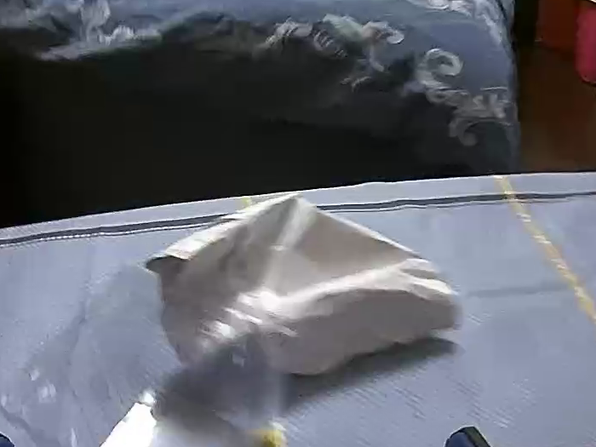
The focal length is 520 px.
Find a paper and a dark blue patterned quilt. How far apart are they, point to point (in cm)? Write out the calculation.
Paper: pixel (327, 293), depth ≈ 18.0 cm
Dark blue patterned quilt: pixel (341, 20), depth ≈ 40.9 cm
Difference across the image ≈ 24.4 cm
Depth difference = 40.9 − 18.0 = 22.9 cm
Distance = √(difference across the image² + depth difference²) = √(24.4² + 22.9²) = 33.5 cm
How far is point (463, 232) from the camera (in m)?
0.252
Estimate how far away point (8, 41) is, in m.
0.519
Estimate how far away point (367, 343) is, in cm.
19.1
